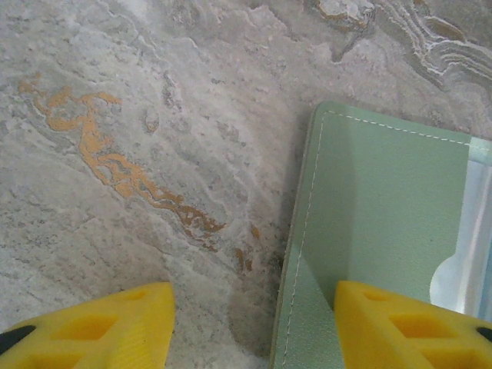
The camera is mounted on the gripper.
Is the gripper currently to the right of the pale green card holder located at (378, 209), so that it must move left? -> no
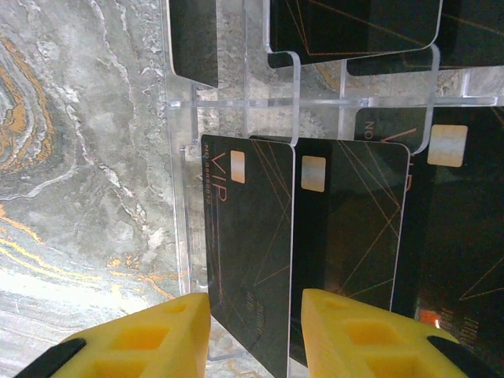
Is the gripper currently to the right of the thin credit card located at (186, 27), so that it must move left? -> yes
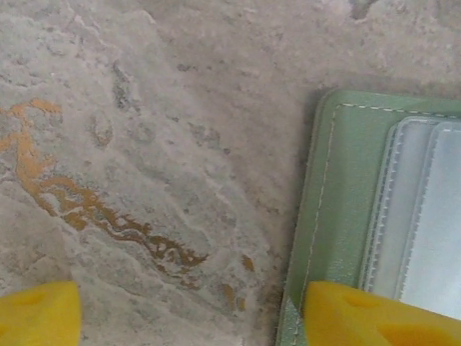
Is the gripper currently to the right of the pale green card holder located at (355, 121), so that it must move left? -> no
